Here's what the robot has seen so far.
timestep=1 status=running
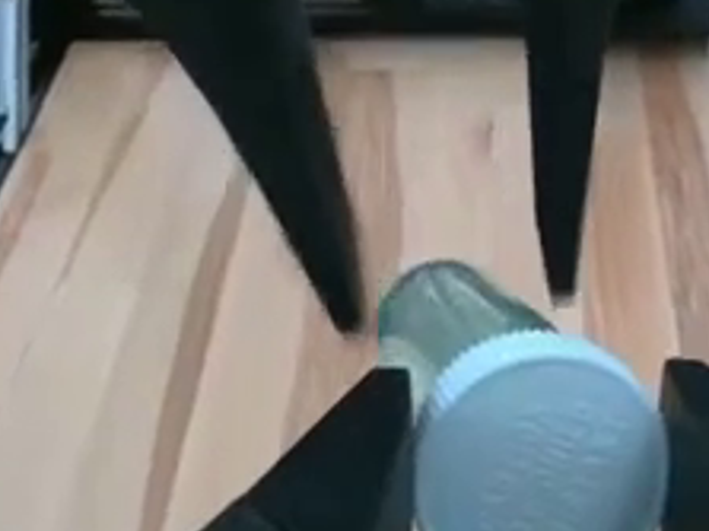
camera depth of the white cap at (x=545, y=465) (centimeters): 9.5
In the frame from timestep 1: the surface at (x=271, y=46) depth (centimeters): 16.3
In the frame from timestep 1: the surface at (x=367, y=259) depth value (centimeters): 53.8
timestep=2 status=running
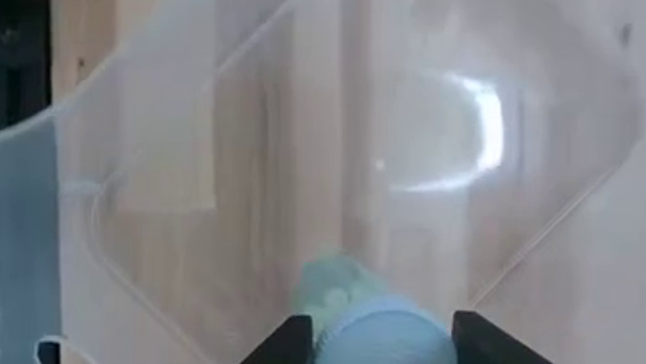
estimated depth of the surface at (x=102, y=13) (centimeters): 20.3
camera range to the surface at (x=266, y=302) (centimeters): 20.4
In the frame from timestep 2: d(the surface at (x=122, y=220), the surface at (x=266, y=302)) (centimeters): 5.8
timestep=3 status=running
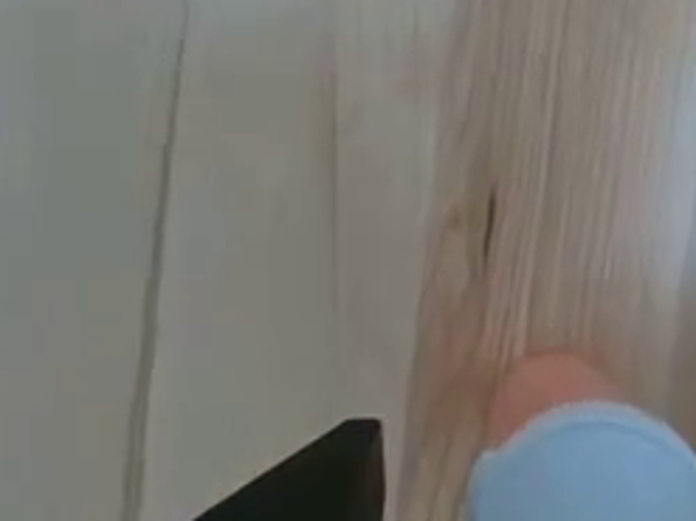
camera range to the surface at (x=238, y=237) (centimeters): 15.9
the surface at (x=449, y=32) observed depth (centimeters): 15.3
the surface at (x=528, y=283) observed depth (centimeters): 15.3
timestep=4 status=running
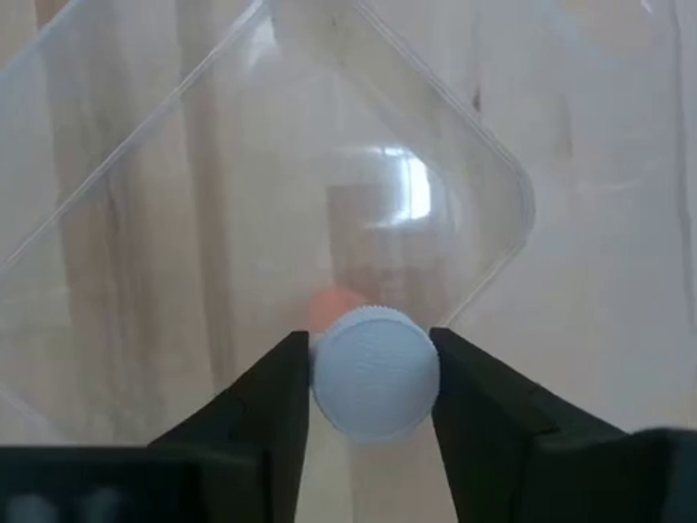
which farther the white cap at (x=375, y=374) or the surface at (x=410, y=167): surface at (x=410, y=167)
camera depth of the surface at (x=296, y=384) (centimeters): 8.6
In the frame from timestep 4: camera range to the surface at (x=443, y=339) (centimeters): 9.8
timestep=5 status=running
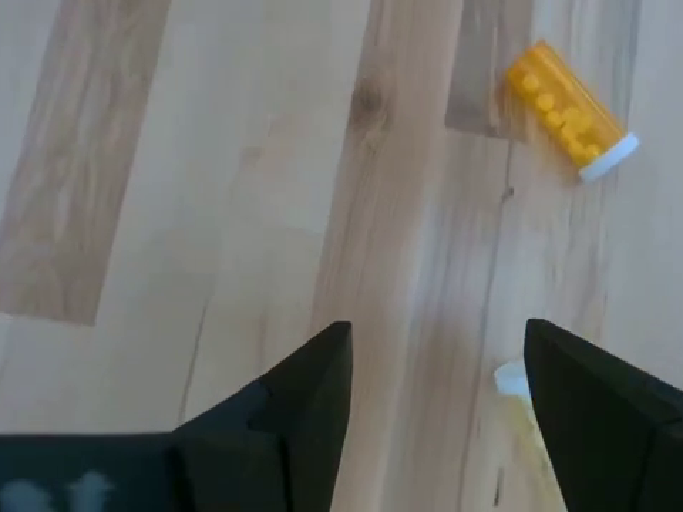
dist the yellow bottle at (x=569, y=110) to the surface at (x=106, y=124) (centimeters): 20.4
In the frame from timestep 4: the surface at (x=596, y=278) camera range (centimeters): 17.5
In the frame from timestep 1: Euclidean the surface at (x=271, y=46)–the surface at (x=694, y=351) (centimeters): 36.7
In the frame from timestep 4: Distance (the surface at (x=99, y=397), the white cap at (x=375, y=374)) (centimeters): 11.0
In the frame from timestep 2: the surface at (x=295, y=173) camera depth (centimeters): 20.5
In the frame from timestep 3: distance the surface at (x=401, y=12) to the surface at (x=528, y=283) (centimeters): 5.0
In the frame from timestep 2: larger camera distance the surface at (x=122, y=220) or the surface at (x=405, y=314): surface at (x=122, y=220)
